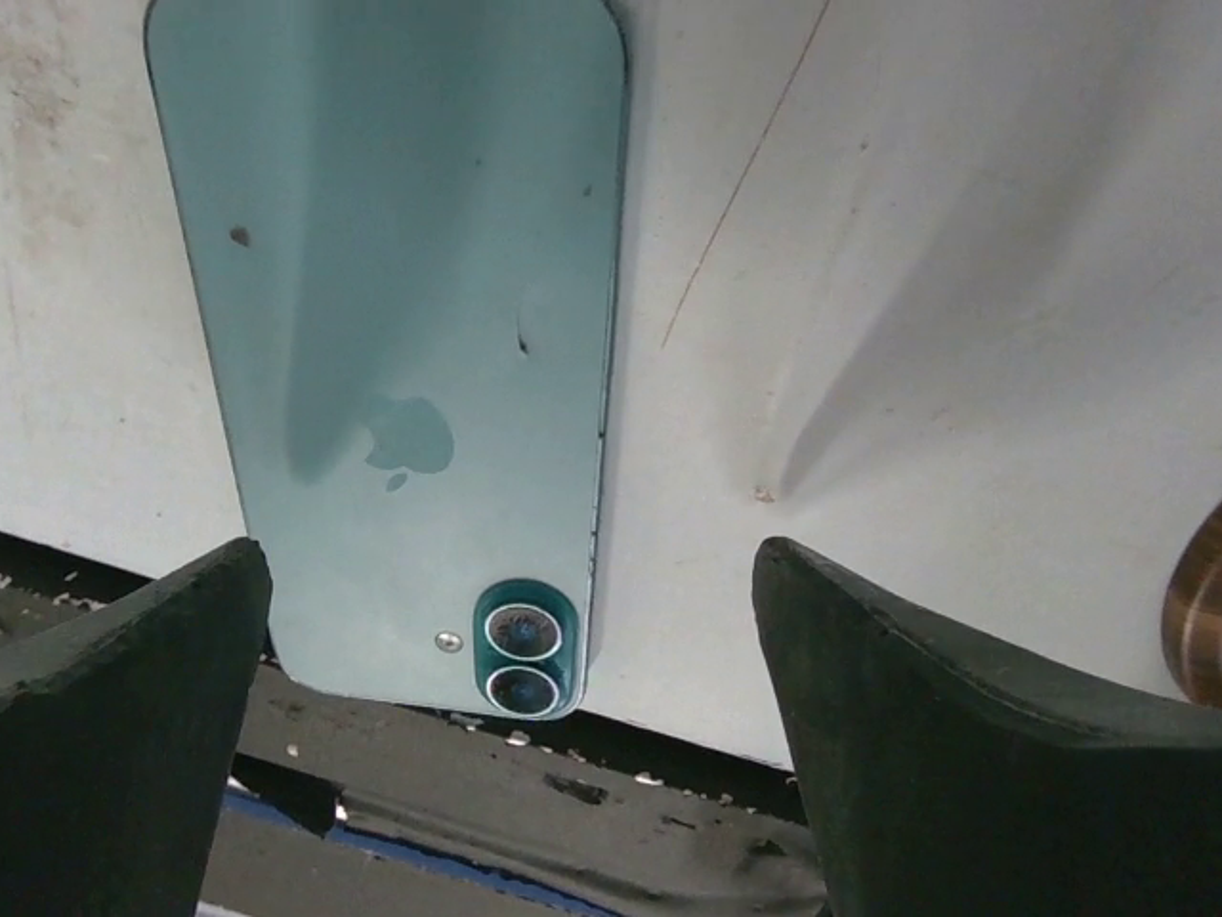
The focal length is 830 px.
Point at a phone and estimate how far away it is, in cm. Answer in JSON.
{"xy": [394, 132], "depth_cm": 12.6}
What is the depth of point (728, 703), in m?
0.18
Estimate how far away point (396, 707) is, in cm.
19.9
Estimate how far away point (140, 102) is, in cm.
13.0
